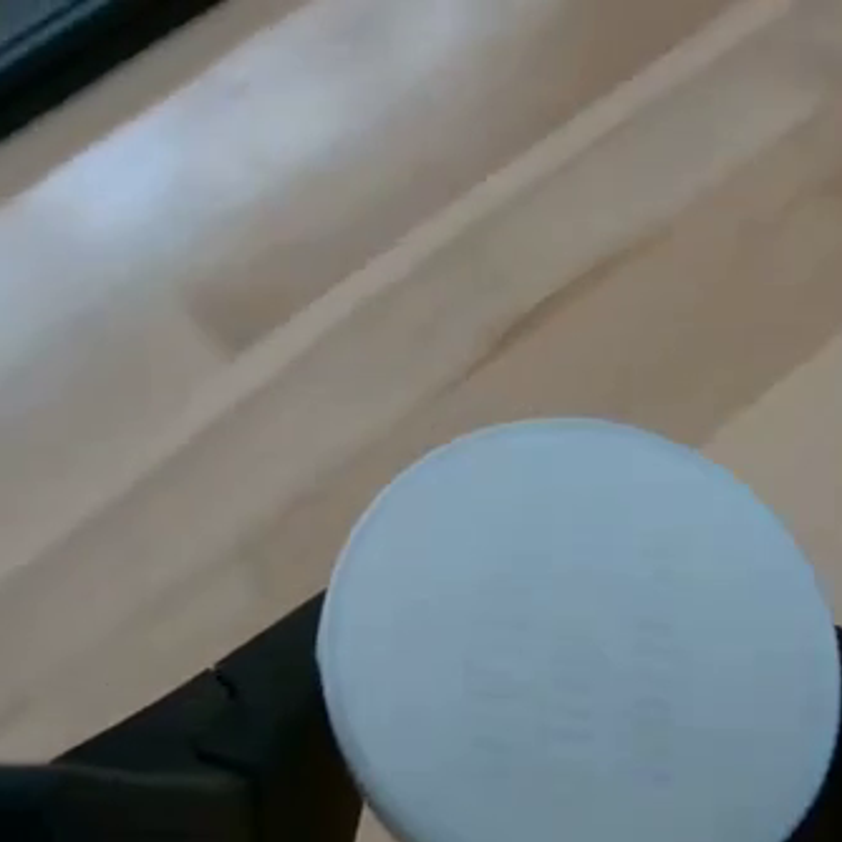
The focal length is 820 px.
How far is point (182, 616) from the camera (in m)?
0.144
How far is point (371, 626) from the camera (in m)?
0.067
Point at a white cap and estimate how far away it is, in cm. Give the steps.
Location: (578, 656)
Edges: (321, 663), (838, 663)
Size in pixels = 838 - 321 = 517 px
Real size ≈ 4.2 cm
Distance from the camera = focal length · real size / size in pixels = 820 · 4.2 / 517 = 6.7 cm
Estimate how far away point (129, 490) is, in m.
0.157
